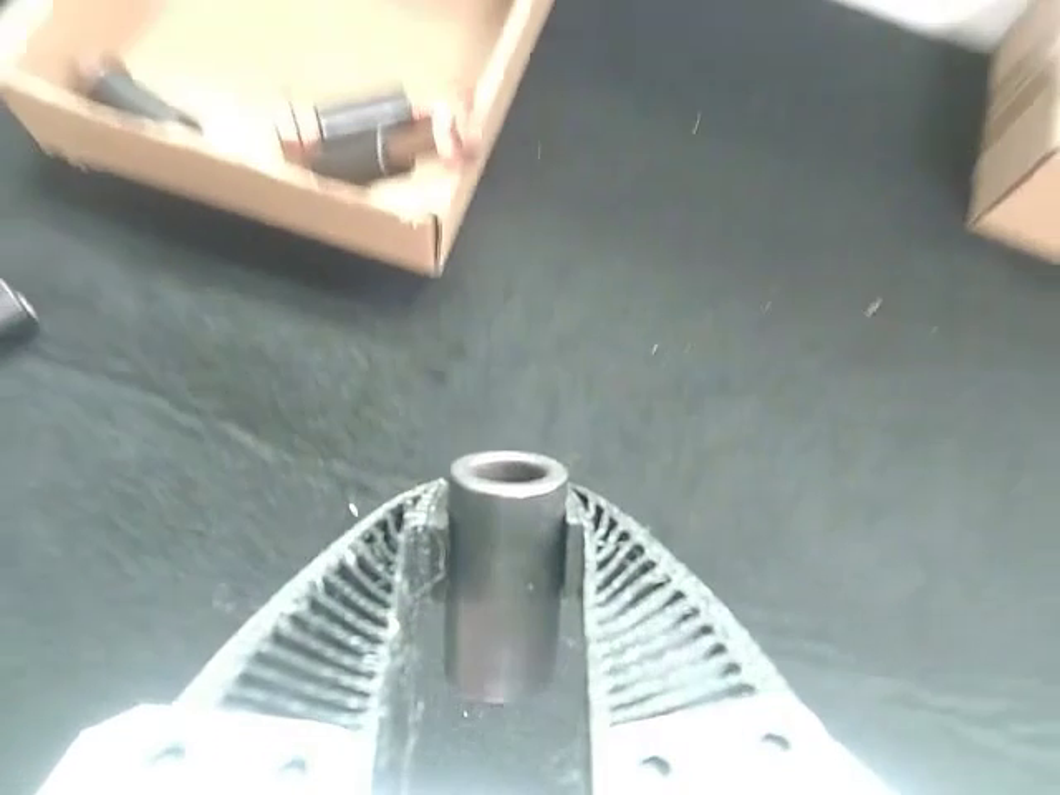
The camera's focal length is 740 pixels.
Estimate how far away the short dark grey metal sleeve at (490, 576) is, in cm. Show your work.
Physical span ≈ 1.8 cm
Edges: (448, 575), (563, 578)
Apparent span = sqrt((563 - 448)^2 + (578 - 575)^2) = 115 px
Depth = focal length * physical span / apparent span = 740 * 1.8 / 115 = 11.6 cm
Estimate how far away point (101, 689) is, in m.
0.205
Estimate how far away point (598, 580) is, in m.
0.103
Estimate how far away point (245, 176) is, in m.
0.237
